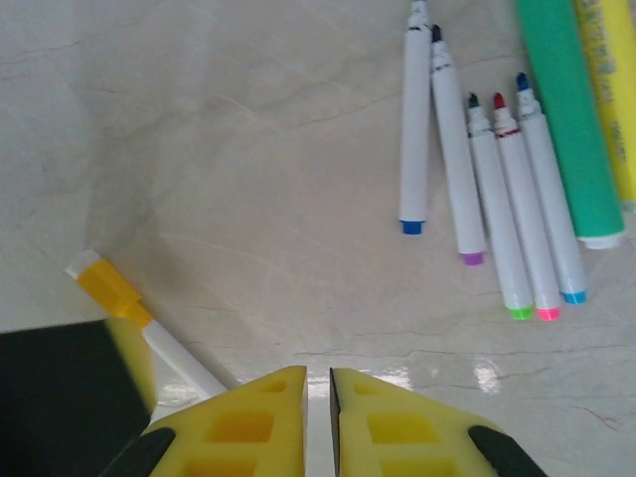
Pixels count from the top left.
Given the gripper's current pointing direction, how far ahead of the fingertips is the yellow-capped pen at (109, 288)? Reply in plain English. In the gripper's forward direction, the gap from the tips to the yellow-capped pen at (109, 288) measures 7.4 cm.
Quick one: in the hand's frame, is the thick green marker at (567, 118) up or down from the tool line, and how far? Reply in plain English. The up/down offset of the thick green marker at (567, 118) from the tool axis, in the gripper's own frame, is 5.1 cm up.
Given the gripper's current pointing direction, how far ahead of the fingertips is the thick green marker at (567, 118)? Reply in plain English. In the gripper's forward direction, the gap from the tips to the thick green marker at (567, 118) measures 6.9 cm.
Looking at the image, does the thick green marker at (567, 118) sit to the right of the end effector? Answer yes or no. Yes
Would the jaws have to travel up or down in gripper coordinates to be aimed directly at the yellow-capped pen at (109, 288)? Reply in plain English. To aim directly at the yellow-capped pen at (109, 288), the end effector must shift, in its own frame, down.
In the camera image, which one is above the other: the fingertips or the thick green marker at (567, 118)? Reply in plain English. The thick green marker at (567, 118) appears above the fingertips in the camera image.
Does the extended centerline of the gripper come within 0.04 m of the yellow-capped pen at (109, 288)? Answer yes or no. No
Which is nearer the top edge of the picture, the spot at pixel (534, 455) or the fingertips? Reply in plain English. The fingertips are nearer the top of the picture than the spot at pixel (534, 455).
